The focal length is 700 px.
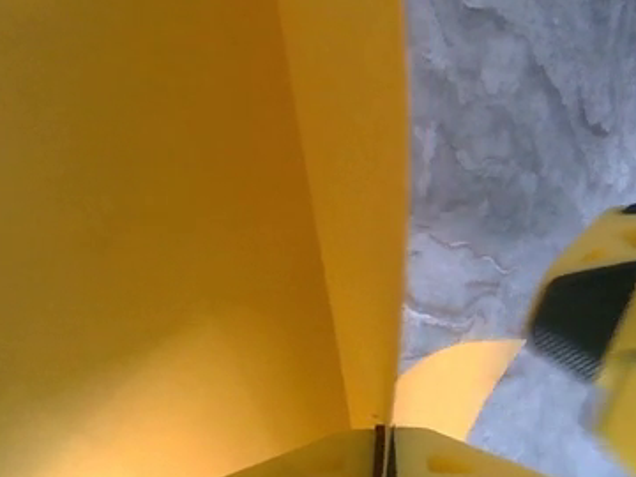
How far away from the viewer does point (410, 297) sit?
0.164m

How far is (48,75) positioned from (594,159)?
203 millimetres

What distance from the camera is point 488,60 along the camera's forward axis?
165 mm

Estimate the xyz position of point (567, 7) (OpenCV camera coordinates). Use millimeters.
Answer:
(72, -67, 192)

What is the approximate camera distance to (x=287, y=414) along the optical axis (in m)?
0.136

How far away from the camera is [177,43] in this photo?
9.7 centimetres

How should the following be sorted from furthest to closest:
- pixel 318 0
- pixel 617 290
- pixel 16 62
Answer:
pixel 617 290 > pixel 318 0 > pixel 16 62

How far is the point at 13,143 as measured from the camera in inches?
3.31

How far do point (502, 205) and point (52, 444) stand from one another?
5.18 inches

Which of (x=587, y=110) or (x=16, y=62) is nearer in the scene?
(x=16, y=62)

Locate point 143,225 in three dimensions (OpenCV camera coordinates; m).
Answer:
(-0.025, -0.002, 0.101)

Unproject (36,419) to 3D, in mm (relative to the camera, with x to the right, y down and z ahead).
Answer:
(-37, 24, 96)

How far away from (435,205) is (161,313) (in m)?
0.077

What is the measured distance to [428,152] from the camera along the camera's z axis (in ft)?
0.505

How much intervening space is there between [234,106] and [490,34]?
0.082 meters

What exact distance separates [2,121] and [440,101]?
0.316 ft

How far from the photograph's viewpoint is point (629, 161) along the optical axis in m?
0.272

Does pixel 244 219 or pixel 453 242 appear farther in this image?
pixel 453 242

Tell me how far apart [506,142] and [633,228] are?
5.0cm

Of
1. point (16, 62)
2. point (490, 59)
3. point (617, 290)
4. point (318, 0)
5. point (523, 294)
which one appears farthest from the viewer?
point (523, 294)

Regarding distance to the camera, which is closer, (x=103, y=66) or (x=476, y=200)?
(x=103, y=66)

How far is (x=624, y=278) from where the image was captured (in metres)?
0.129

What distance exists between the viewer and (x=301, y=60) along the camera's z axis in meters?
0.114
